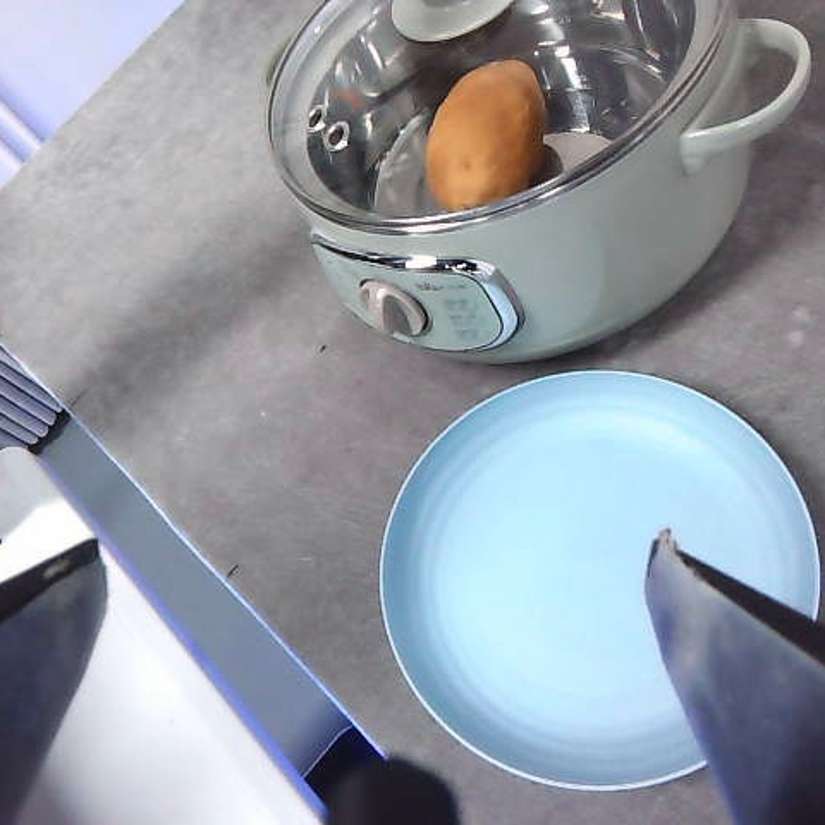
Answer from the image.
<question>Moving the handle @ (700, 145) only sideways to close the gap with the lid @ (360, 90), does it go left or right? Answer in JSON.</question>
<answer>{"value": "left"}</answer>
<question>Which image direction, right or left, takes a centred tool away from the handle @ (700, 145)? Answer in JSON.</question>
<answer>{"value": "left"}</answer>
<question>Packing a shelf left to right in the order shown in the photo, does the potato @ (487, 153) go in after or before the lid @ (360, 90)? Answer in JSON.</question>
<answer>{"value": "after"}</answer>
